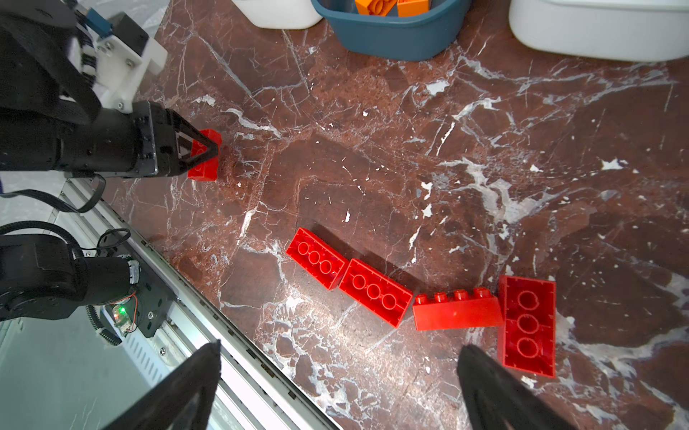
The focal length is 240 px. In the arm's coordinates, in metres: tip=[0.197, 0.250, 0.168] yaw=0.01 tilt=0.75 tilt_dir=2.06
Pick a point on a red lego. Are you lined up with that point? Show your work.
Red lego: at (527, 296)
Going straight down, the gripper lands at: (392, 303)
Offset right in the picture ≈ 0.102 m
Offset up in the picture ≈ 0.010 m
Picture right, in the arm's axes = (cos(yaw), sin(yaw)) = (cos(0.01), sin(0.01)) = (1.000, 0.010)
Picture up, in the arm's axes = (-sin(yaw), cos(yaw)) = (-0.010, 1.000)
Move = offset right * picture right + offset up * picture up = 0.102 * (1.000, 0.010) + 0.010 * (-0.010, 1.000) = (0.102, 0.011) m
New position = tip + move = (0.197, 0.250) + (0.102, 0.011) = (0.299, 0.261) m
Distance to move = sqrt(0.102^2 + 0.011^2) = 0.103 m
Lined up (within 0.02 m)? 0.103 >= 0.02, so no
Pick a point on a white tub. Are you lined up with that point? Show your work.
White tub: at (589, 32)
Going straight down, the gripper lands at: (392, 303)
Offset right in the picture ≈ 0.157 m
Offset up in the picture ≈ 0.194 m
Picture right, in the arm's axes = (cos(yaw), sin(yaw)) = (cos(0.01), sin(0.01)) = (1.000, 0.010)
Picture up, in the arm's axes = (-sin(yaw), cos(yaw)) = (-0.010, 1.000)
Move = offset right * picture right + offset up * picture up = 0.157 * (1.000, 0.010) + 0.194 * (-0.010, 1.000) = (0.155, 0.196) m
New position = tip + move = (0.197, 0.250) + (0.155, 0.196) = (0.352, 0.446) m
Distance to move = sqrt(0.155^2 + 0.196^2) = 0.250 m
Lined up (within 0.02 m)? 0.250 >= 0.02, so no
